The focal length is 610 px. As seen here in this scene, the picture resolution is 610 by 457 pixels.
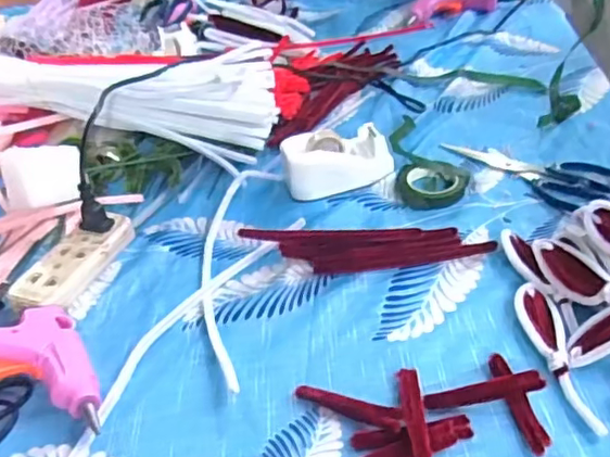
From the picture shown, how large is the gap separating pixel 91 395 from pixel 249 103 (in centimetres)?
31.2

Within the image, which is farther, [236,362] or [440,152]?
[440,152]

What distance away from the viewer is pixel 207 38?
869 mm

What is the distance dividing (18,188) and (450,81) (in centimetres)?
47.9

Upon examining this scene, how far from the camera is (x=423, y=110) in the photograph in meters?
0.68

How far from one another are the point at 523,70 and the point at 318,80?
25.3 cm

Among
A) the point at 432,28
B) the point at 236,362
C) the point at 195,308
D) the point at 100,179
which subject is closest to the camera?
the point at 236,362

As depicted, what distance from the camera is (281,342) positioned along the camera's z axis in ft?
1.43

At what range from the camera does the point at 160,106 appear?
0.61 metres

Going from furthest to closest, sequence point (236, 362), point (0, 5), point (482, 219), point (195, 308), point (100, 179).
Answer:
1. point (0, 5)
2. point (100, 179)
3. point (482, 219)
4. point (195, 308)
5. point (236, 362)

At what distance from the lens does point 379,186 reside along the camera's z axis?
0.57m

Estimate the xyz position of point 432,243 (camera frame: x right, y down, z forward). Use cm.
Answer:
(10.5, 1.2, 49.5)

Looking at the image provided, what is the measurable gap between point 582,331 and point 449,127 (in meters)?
0.31

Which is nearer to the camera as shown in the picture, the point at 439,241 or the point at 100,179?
the point at 439,241

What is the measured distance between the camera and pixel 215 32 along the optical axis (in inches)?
34.46

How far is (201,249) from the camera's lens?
1.754 feet

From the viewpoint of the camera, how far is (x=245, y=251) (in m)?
0.53

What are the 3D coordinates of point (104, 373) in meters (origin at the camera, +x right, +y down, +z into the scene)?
(-0.138, 0.101, 0.437)

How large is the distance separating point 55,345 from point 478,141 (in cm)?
43.2

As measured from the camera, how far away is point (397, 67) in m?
0.77

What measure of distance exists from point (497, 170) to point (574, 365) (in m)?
0.25

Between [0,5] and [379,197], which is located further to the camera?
[0,5]

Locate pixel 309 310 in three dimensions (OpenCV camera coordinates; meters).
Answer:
(0.004, 0.062, 0.459)
